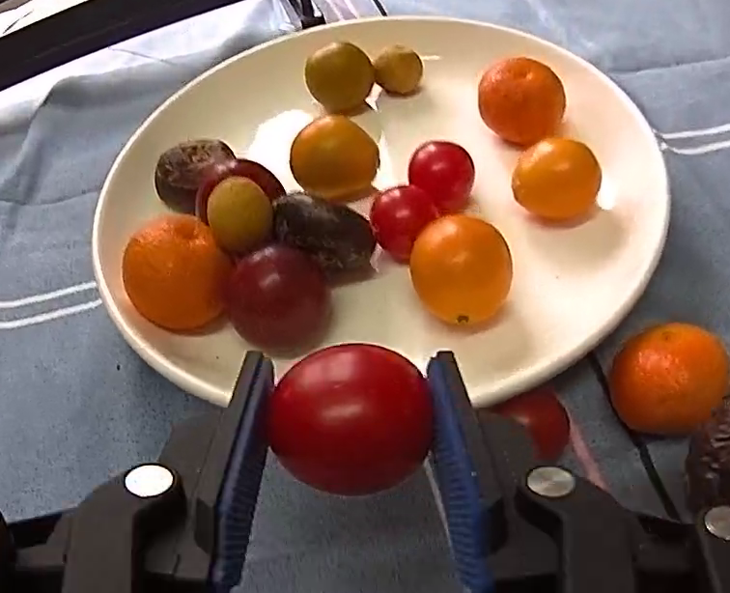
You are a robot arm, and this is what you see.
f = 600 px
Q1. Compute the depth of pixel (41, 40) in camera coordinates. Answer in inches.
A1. 14.6 inches.

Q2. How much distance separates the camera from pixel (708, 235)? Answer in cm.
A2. 23.7 centimeters.

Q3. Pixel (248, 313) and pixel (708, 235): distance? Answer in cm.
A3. 20.2 centimeters.

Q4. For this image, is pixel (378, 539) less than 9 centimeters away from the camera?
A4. Nope.

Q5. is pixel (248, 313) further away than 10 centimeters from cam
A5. Yep.

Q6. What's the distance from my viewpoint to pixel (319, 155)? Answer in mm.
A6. 256 millimeters.

